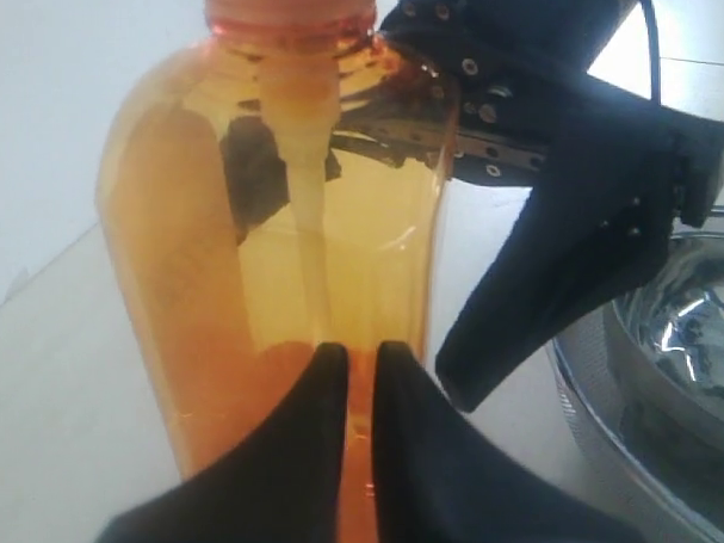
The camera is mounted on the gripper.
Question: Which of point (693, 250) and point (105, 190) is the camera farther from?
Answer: point (105, 190)

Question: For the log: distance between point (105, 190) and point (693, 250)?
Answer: around 38.3 centimetres

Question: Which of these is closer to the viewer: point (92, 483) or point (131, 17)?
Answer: point (92, 483)

